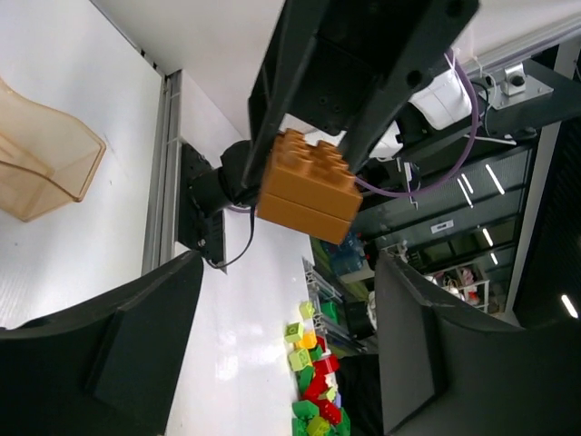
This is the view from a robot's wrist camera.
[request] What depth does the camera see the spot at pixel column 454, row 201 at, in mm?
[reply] Somewhere near 4405 millimetres.
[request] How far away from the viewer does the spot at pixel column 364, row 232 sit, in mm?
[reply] Estimated at 4628 millimetres.
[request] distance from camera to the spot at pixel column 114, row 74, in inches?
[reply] Roughly 19.7 inches.
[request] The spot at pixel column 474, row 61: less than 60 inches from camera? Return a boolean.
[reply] True
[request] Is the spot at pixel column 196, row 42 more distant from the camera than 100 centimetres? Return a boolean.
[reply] False
